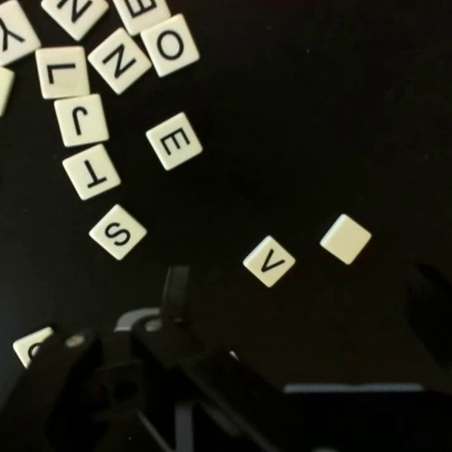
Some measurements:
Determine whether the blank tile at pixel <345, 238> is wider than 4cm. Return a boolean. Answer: false
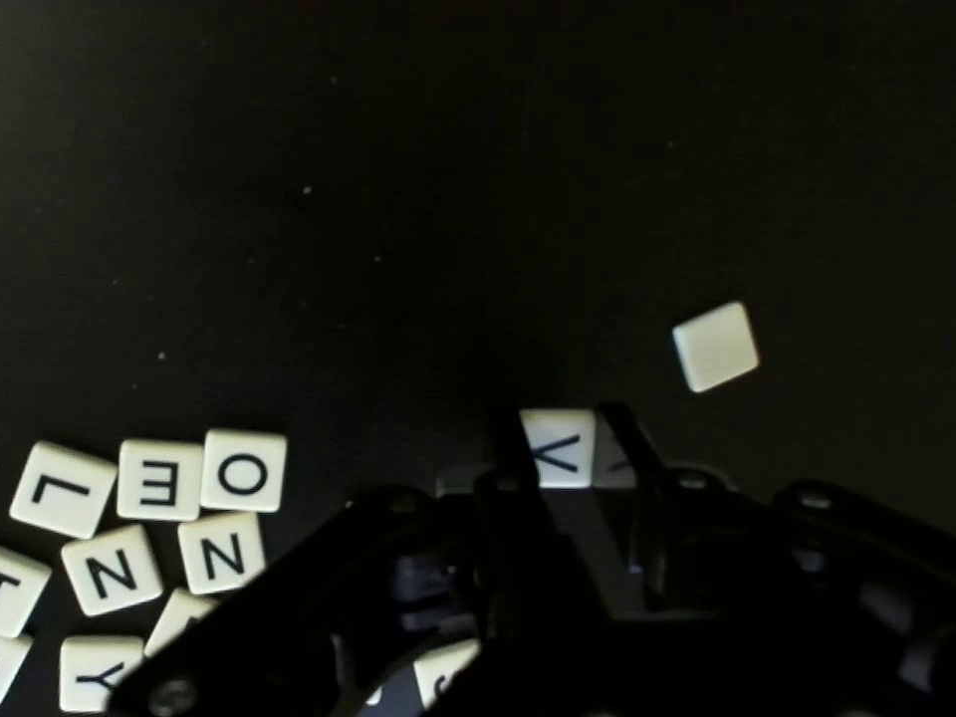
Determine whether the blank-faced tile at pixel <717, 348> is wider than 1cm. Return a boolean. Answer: true
